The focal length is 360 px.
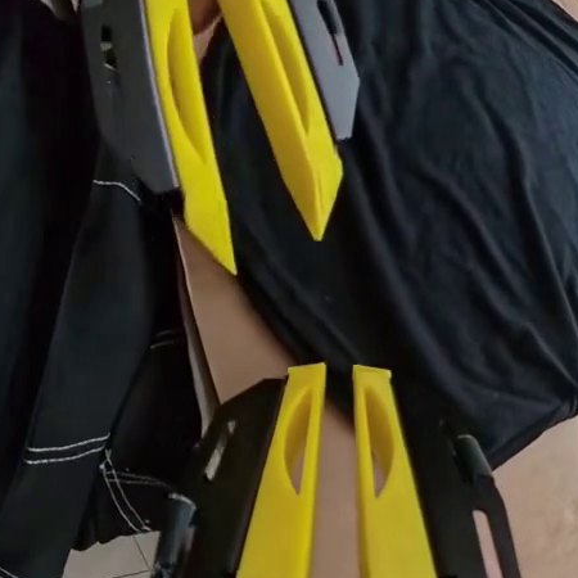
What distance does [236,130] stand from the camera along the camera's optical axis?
22.5 centimetres

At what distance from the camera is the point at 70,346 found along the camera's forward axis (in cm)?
16.3

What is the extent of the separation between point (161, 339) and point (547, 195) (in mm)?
296

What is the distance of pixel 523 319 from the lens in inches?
8.21

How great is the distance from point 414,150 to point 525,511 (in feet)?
0.86

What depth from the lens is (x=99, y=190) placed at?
18.3 cm

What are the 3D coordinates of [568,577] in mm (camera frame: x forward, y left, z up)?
(166, -223, -221)

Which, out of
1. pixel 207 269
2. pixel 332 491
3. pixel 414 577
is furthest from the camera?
pixel 207 269

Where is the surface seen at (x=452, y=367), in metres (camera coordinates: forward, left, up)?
(0.196, -0.097, -0.044)

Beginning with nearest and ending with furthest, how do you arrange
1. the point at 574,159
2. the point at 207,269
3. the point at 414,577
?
1. the point at 414,577
2. the point at 207,269
3. the point at 574,159

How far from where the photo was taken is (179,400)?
0.20 m

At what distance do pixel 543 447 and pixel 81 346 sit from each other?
29.6 cm

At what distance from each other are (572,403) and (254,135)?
28.3cm

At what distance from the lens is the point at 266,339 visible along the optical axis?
199mm

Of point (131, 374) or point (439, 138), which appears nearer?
point (131, 374)

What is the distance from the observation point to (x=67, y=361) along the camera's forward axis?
161mm

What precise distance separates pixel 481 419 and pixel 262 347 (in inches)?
5.42

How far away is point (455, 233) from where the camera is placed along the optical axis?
0.22m

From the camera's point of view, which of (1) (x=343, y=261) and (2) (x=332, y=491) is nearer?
(2) (x=332, y=491)

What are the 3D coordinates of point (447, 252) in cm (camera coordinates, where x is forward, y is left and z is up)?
(21.4, -9.8, 2.6)

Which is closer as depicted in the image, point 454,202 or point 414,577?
point 414,577

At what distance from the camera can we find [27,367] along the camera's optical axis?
0.14m

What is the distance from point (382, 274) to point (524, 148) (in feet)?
0.58
